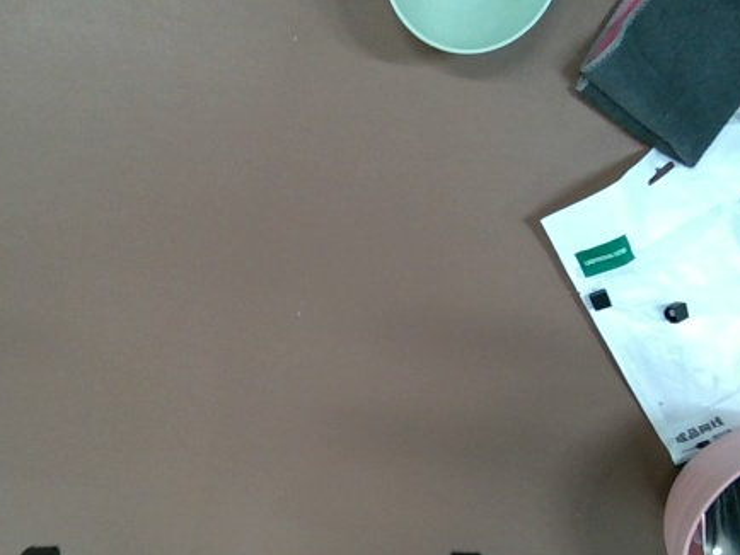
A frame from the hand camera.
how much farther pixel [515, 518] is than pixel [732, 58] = 86 mm
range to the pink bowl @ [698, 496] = 534 mm
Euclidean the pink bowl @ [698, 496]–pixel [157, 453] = 449 mm
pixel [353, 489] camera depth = 588 mm
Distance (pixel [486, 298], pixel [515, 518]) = 214 mm
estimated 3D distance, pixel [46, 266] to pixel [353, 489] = 329 mm
